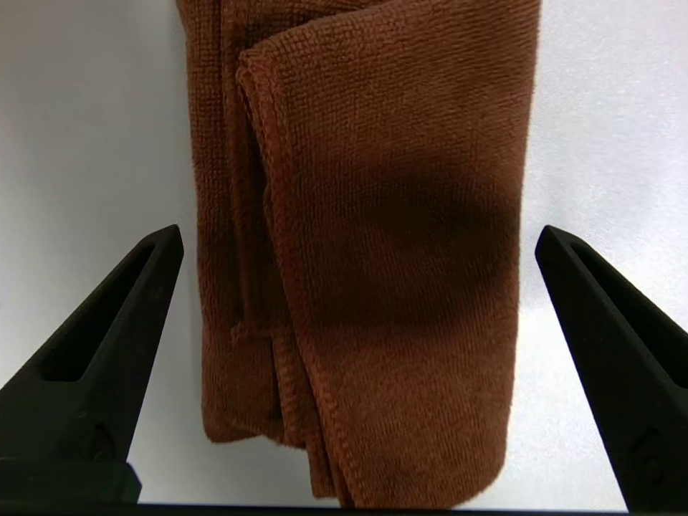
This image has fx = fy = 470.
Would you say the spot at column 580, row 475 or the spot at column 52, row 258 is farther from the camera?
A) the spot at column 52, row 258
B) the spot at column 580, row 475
B
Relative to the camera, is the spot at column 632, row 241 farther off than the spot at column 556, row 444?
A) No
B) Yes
A
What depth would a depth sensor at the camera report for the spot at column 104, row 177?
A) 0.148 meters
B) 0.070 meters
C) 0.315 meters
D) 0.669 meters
A
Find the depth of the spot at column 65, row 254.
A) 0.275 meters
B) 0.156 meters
B
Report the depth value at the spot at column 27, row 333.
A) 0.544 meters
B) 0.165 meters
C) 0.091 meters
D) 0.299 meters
B
